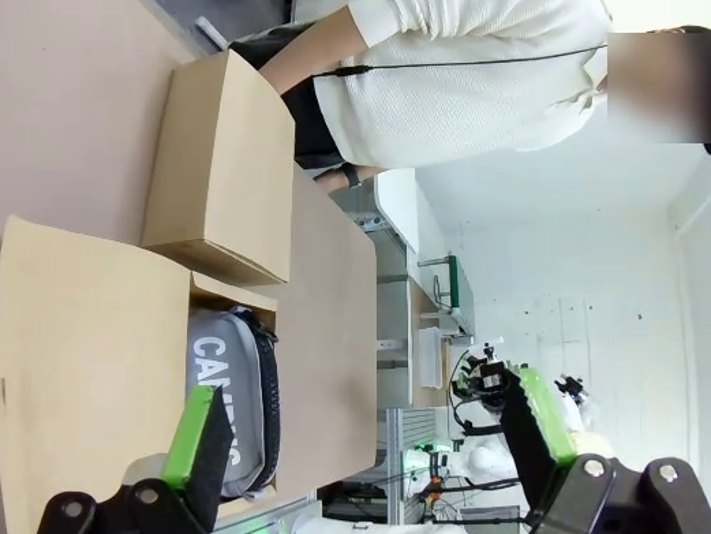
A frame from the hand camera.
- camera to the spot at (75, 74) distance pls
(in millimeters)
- Its depth is about 409 mm.
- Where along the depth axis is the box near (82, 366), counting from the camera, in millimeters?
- Depth: 311 mm.
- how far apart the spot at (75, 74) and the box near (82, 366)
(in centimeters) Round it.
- That's roughly 29 cm.
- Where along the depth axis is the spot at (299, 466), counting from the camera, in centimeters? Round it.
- 81 cm from the camera.
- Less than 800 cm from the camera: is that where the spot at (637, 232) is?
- yes
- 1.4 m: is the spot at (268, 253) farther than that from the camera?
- no
